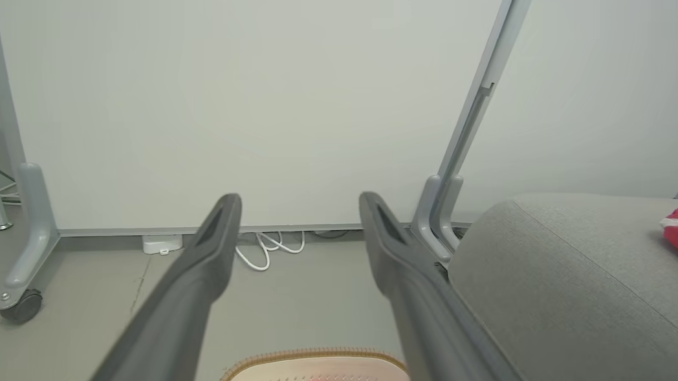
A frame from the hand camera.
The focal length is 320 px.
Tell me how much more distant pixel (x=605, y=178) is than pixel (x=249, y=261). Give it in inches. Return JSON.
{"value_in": 13.0}
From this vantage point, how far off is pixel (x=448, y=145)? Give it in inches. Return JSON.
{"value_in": 34.2}
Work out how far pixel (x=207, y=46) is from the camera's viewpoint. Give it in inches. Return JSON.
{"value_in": 22.1}
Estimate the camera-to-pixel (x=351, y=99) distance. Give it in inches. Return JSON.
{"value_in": 28.0}
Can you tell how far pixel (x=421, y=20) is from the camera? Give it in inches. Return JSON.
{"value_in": 26.4}
